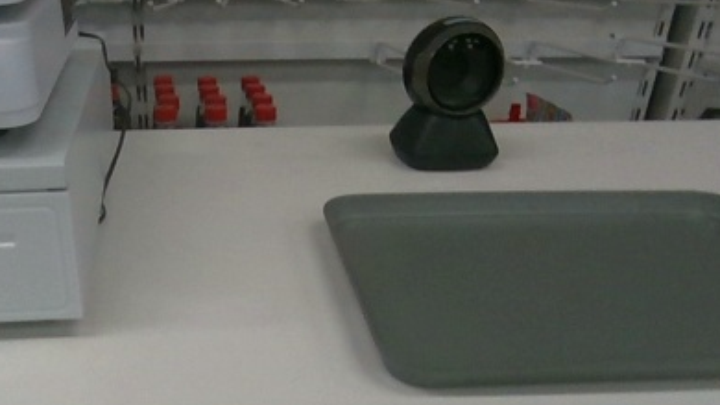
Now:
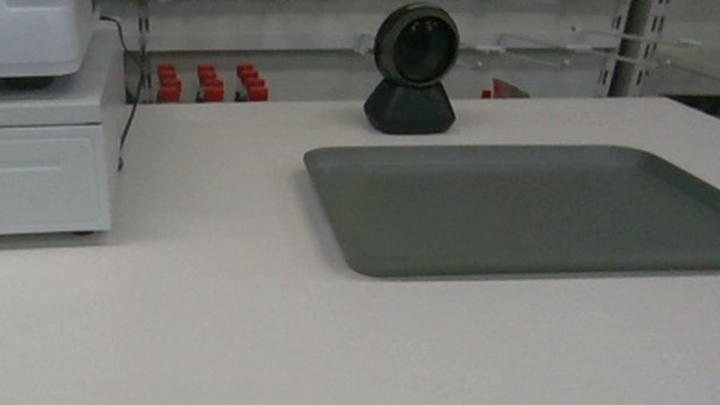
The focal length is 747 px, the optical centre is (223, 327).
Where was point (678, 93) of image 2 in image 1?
out of view
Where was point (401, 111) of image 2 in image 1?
[435, 144]
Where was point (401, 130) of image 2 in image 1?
[435, 166]
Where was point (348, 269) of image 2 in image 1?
[385, 374]
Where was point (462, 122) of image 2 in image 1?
[505, 156]
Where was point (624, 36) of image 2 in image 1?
[667, 44]
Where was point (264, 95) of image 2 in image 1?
[272, 114]
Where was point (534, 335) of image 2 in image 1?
out of view
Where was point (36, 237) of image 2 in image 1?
out of view
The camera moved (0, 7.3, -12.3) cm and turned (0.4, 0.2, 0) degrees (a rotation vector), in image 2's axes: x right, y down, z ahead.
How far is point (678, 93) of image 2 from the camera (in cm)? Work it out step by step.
Same point in image 1: out of view, so can't triangulate
Depth ≈ 136.2 cm
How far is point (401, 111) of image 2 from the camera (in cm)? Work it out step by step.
Same point in image 1: (435, 144)
Lens distortion: small
With the camera's turn undone = (435, 144) rotated by (-0.4, -0.2, 0) degrees = (432, 150)
Disparity in y = 150 - 111 = 39 px
Pixels from centre = 150 - 327 = -177 px
Depth = (focal length × move down - pixels from centre × move ahead) / disparity = (747 × 7.3 - (-177) × (-12.3)) / 39 = (5453.1 - 2177.1) / 39 = 3276 / 39 = 84.0 cm
